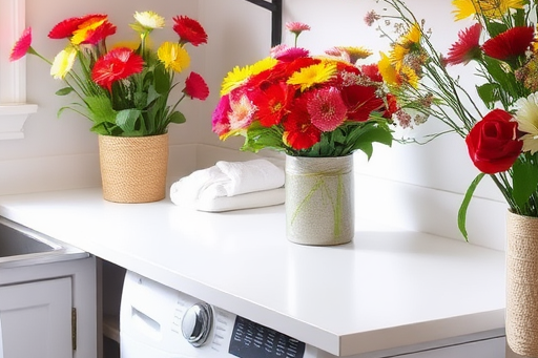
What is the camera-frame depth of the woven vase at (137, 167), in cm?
293.4
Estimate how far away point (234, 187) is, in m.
2.80
